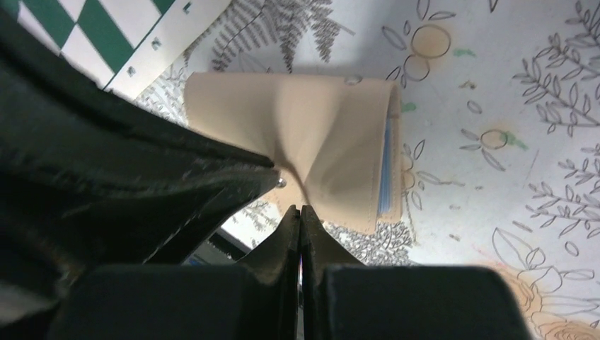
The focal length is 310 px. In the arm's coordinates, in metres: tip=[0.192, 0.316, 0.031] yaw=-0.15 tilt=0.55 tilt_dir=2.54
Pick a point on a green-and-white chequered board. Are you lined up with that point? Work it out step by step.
Green-and-white chequered board: pixel (119, 38)
Spot straight below the gripper: (324, 182)
Error right in the picture ~ -0.136 m
Error up in the picture ~ 0.061 m
Picture right, in the arm's axes = (cos(yaw), sin(yaw)) = (cos(-0.15), sin(-0.15)) = (0.989, -0.149)
Picture up, in the arm's axes = (-sin(yaw), cos(yaw)) = (0.149, 0.989)
Move = error right * picture right + error up * picture up = -0.136 * (0.989, -0.149) + 0.061 * (0.149, 0.989) = (-0.125, 0.081) m
Goal = tip + move = (0.192, 0.316) + (-0.125, 0.081) = (0.067, 0.397) m
Length of the move = sqrt((-0.125)**2 + 0.081**2) = 0.149 m
Lined up (within 0.02 m)? 0.149 >= 0.02, so no
